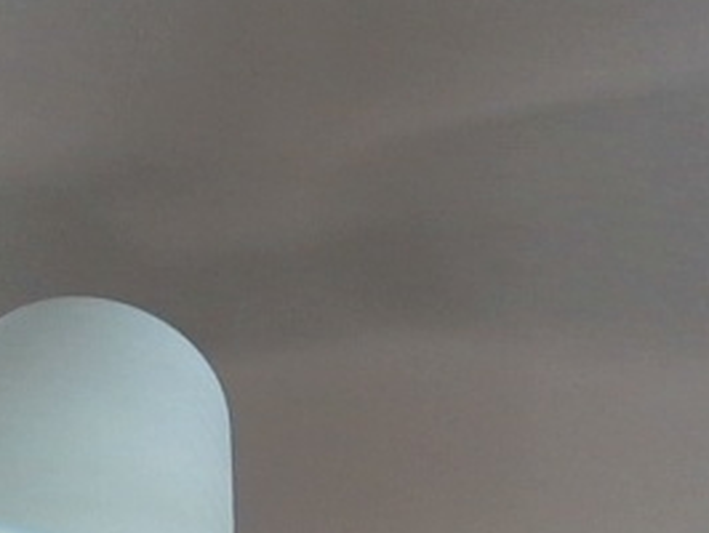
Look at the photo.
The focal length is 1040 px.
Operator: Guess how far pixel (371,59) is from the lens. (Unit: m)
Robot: Depth: 0.252 m.
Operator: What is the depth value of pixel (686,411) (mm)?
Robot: The camera is 291 mm from pixel (686,411).
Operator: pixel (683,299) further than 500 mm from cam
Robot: no
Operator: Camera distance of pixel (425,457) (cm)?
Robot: About 30.5 cm.
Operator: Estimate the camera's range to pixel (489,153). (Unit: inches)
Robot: It's roughly 10.3 in from the lens.
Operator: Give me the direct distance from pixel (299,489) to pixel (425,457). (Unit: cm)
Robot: 4.1 cm
